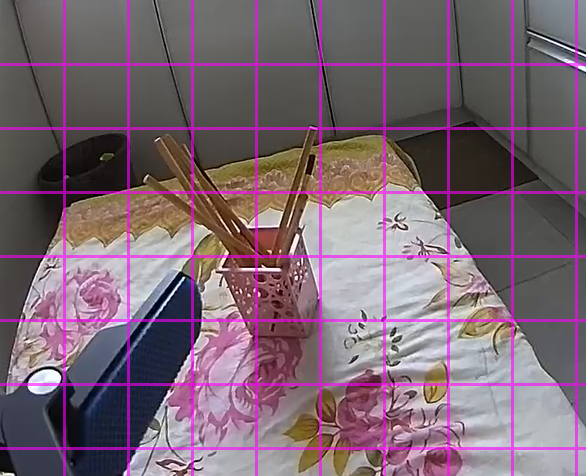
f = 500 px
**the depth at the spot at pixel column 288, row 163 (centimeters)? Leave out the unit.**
83.6

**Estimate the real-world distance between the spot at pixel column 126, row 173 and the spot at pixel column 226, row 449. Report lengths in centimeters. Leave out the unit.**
86.3

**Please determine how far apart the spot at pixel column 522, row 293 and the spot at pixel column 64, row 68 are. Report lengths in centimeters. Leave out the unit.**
124.3

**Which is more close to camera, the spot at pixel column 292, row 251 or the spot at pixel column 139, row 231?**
spot at pixel column 292, row 251

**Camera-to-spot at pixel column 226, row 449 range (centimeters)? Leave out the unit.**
43.6

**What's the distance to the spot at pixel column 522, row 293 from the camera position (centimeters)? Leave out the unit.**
88.8

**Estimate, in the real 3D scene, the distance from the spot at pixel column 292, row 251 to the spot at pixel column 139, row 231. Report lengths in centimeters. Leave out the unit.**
36.0

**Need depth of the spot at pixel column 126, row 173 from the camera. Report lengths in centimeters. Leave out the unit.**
115.4

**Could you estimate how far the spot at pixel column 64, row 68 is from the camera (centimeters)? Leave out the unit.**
120.0

